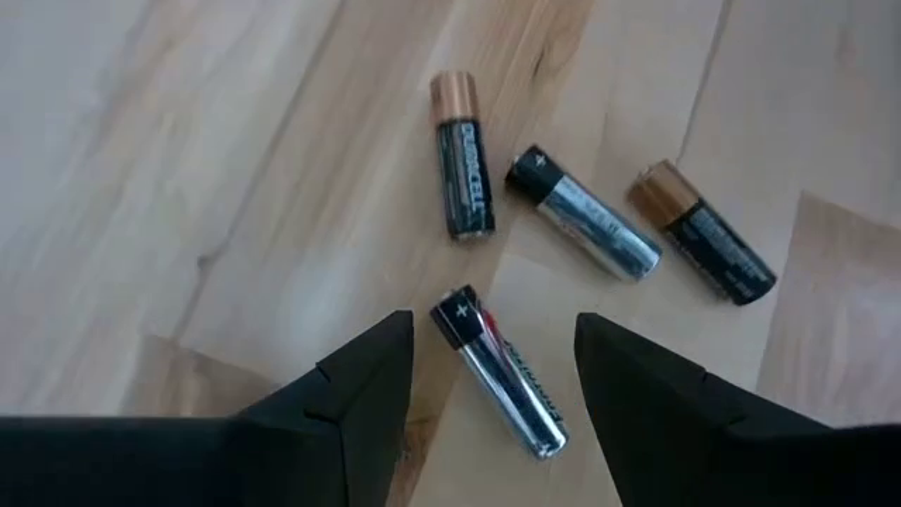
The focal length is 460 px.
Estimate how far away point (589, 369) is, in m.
0.10
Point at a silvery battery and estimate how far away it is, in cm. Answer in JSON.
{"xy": [465, 321], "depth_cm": 12.4}
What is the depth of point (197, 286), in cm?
13.1
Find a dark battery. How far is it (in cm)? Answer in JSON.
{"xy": [468, 210], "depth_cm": 12.9}
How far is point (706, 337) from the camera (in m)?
0.14
